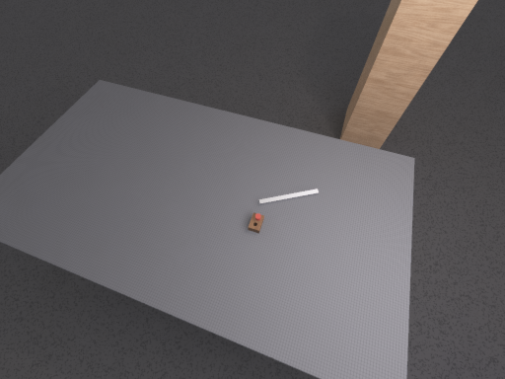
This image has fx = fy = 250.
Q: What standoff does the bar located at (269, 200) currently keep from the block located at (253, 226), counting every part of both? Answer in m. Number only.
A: 0.051
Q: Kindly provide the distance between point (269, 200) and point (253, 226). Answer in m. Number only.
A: 0.131
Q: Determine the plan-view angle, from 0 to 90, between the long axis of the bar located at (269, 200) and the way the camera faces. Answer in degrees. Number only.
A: 79
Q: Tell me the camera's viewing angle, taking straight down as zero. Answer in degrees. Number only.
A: 31
